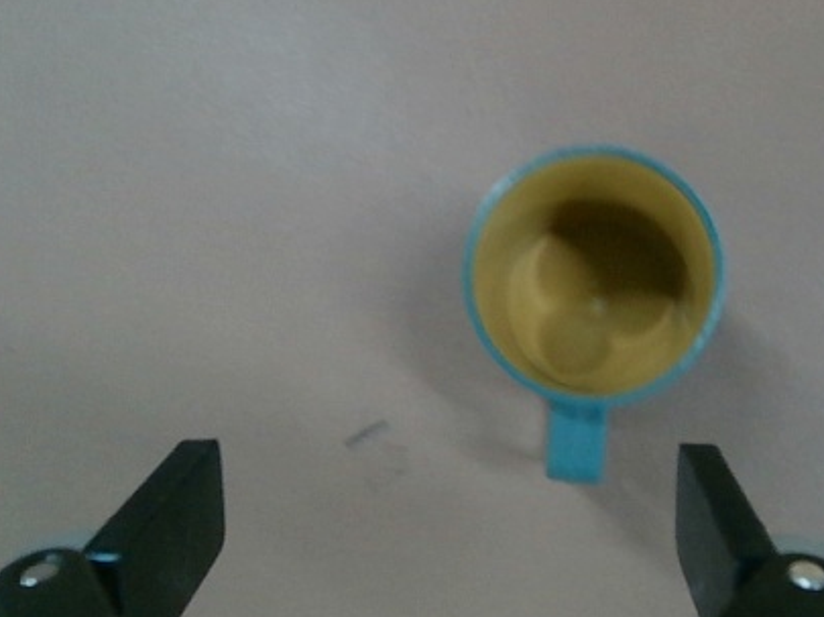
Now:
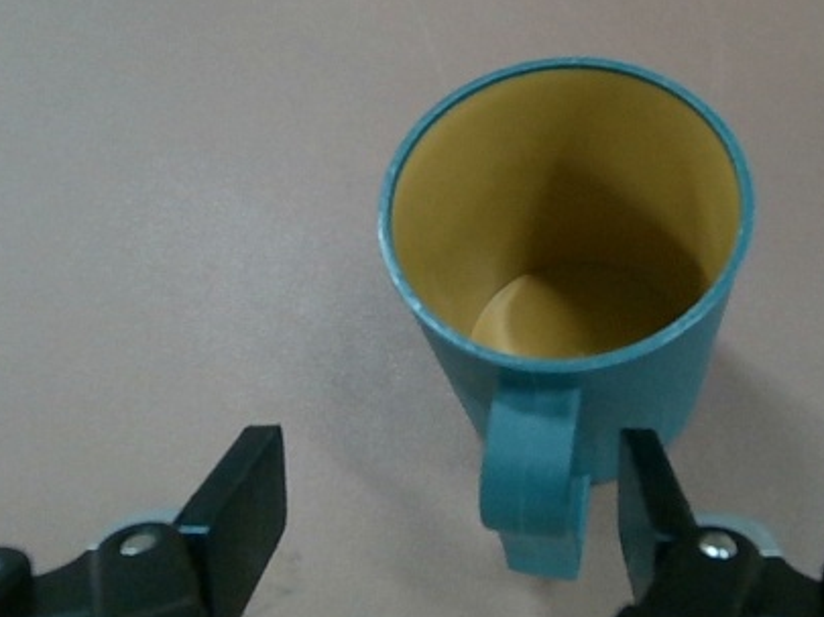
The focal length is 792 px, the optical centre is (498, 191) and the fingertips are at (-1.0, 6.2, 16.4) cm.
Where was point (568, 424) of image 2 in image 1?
[602, 426]
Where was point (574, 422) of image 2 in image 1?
[606, 424]
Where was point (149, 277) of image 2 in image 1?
[233, 235]
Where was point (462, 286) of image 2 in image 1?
[504, 262]
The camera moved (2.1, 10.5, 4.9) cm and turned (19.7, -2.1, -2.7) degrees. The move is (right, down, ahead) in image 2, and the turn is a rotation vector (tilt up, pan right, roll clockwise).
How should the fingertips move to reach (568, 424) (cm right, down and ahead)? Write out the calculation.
In image 1: (602, 426)
Lens distortion: small
Without the rotation = (602, 426) rotated by (-19.7, 2.1, 2.7) degrees = (634, 781)
Disparity in y = 781 - 424 = 357 px
Pixels from centre = 781 - 191 = 590 px
Depth = (focal length · move down - pixels from centre · move ahead) / disparity = (792 · 10.5 - 590 · 4.9) / 357 = (8316 - 2891) / 357 = 5425 / 357 = 15.2 cm
Right of the camera = (x - centre x) · depth / focal length = (568 - 498) · 15.2 / 792 = 1.3 cm
Down from the camera = (y - centre y) · depth / focal length = (424 - 191) · 15.2 / 792 = 4.5 cm
Offset = (right, down, depth) - fingertips = (1.3, 4.5, 15.2) - (-1.0, 6.2, 16.4) = (2.3, -1.7, -1.2) cm
Is that point where the fingertips would close? maybe
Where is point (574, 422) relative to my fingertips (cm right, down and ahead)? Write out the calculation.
In image 1: (606, 424)
Lens distortion: small
Without the rotation = (606, 424) rotated by (-19.7, 2.1, 2.7) degrees = (639, 778)
Disparity in y = 778 - 422 = 356 px
Pixels from centre = 778 - 191 = 587 px
Depth = (focal length · move down - pixels from centre · move ahead) / disparity = (792 · 10.5 - 587 · 4.9) / 356 = (8316 - 2876.3) / 356 = 5439.7 / 356 = 15.3 cm
Right of the camera = (x - centre x) · depth / focal length = (574 - 498) · 15.3 / 792 = 1.5 cm
Down from the camera = (y - centre y) · depth / focal length = (422 - 191) · 15.3 / 792 = 4.5 cm
Offset = (right, down, depth) - fingertips = (1.5, 4.5, 15.3) - (-1.0, 6.2, 16.4) = (2.5, -1.7, -1.1) cm
Is that point where the fingertips would close? maybe
